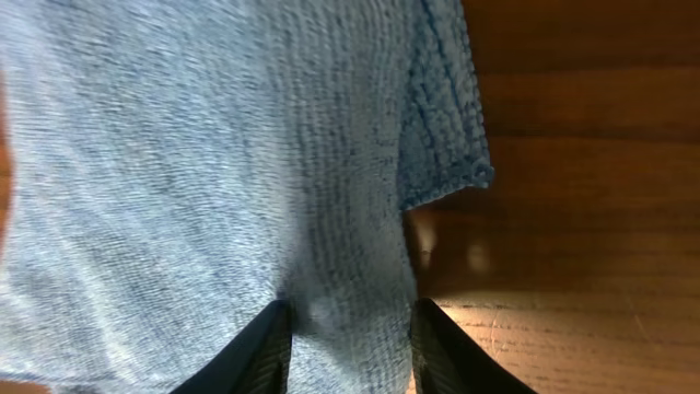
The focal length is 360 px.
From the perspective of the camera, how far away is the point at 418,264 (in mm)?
98

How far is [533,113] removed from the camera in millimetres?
77

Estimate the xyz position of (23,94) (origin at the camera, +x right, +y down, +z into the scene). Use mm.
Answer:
(-89, -28, 97)

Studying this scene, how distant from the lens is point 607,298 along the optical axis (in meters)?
0.083

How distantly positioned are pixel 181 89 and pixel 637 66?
3.80 inches

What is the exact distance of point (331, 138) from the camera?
0.250 ft

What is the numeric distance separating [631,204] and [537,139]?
0.079 ft

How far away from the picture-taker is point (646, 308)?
0.267ft

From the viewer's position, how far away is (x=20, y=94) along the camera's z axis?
98 mm

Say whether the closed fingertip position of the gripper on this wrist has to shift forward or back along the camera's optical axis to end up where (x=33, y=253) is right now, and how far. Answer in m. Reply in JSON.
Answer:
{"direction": "forward", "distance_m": 0.025}

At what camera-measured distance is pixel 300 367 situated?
0.324 ft

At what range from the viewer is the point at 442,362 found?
2.57 inches

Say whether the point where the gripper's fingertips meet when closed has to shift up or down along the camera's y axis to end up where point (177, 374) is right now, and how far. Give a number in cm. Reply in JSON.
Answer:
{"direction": "down", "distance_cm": 2.5}

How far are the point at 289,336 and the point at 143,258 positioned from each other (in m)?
0.050

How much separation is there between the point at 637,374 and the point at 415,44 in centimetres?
9.6

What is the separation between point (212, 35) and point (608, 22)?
80 mm

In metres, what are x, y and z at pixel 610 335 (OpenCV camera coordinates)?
(0.065, 0.034, 0.086)

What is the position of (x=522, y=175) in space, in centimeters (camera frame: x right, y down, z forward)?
(4.0, -0.5, 8.2)

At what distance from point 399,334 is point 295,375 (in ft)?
0.112

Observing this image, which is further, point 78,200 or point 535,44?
point 78,200

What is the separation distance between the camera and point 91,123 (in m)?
0.093

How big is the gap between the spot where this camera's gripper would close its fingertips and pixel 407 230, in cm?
3.0

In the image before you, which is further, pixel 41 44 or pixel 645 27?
pixel 41 44

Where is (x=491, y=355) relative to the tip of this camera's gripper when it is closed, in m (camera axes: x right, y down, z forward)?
(0.041, 0.010, 0.004)
